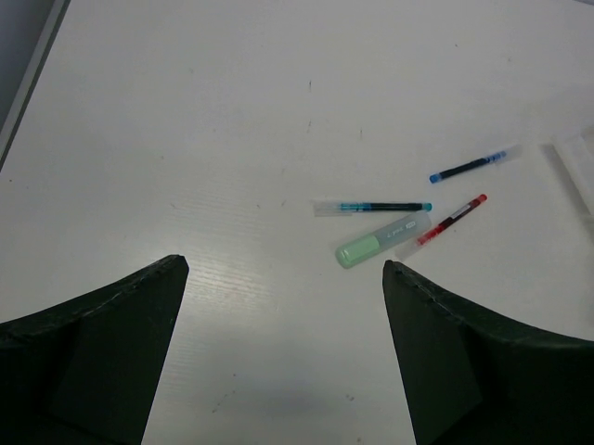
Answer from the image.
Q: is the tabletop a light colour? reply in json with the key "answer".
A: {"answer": "yes"}
Q: Tell me how much farther the gripper must advance to line up with the point at (x=381, y=241). [inches] Answer in a sentence.
A: It's 6.2 inches.
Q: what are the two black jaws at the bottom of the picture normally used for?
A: they're used for gripping and picking things up.
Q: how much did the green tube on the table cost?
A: can't tell from a photo
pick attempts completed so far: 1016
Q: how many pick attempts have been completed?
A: 1016 pick attempts have been completed so far.
Q: How far to the side of the end effector does the point at (x=381, y=241) lie? [inches] Tell me briefly.
A: Something like 3.8 inches right.
